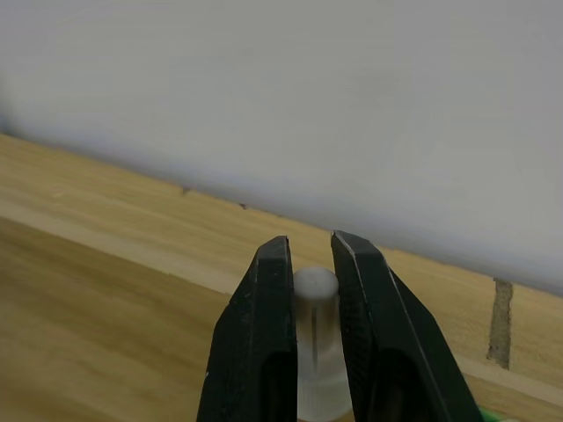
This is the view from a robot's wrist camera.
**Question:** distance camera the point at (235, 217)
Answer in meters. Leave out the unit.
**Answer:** 0.217

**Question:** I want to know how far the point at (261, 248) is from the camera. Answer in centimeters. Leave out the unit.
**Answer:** 8.8

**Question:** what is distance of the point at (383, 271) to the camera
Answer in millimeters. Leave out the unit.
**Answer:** 73

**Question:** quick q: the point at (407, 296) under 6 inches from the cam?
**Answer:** Yes.

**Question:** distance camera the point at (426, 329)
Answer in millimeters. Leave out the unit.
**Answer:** 63

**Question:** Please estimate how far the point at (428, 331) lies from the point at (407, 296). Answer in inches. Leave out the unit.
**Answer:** 0.3

